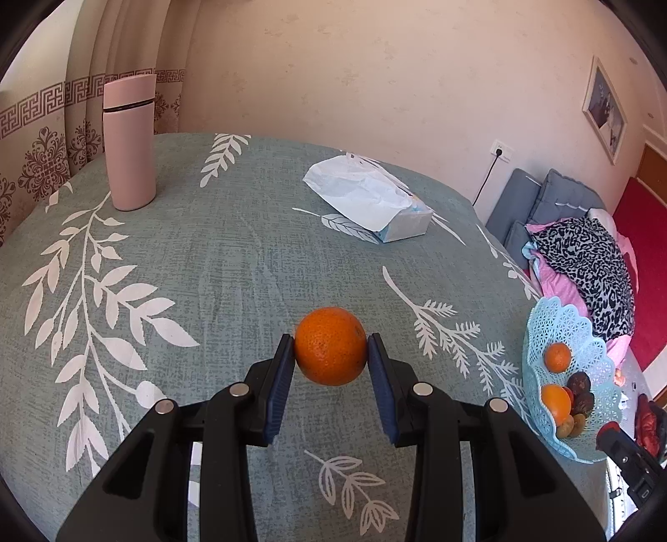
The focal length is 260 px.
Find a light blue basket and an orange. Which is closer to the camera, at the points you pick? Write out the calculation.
Light blue basket: at (550, 317), depth ~ 23.5 cm
Orange: at (329, 339), depth ~ 10.8 cm
Comparison: 10.8 < 23.5
Answer: orange
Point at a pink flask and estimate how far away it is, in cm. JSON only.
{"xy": [124, 159], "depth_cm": 19.0}
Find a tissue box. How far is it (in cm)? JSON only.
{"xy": [411, 222], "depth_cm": 30.6}
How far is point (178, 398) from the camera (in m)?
0.13
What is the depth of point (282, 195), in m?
0.32
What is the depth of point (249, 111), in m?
0.79
